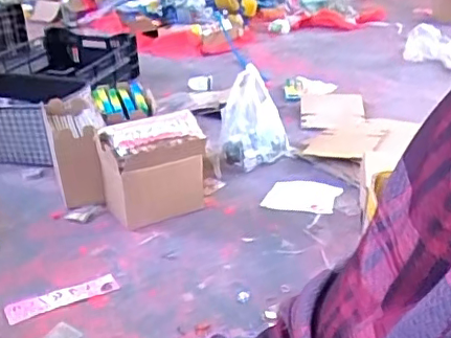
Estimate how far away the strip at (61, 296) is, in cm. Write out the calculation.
Edge pixels: (5, 316), (115, 279)
True size: about 25.0 cm
Apparent size = sqrt((115 - 5)^2 + (316 - 279)^2) = 116 px
Focal length: about 580 px
Distance = focal length * true size / apparent size = 580 * 25.0 / 116 = 125.0 cm
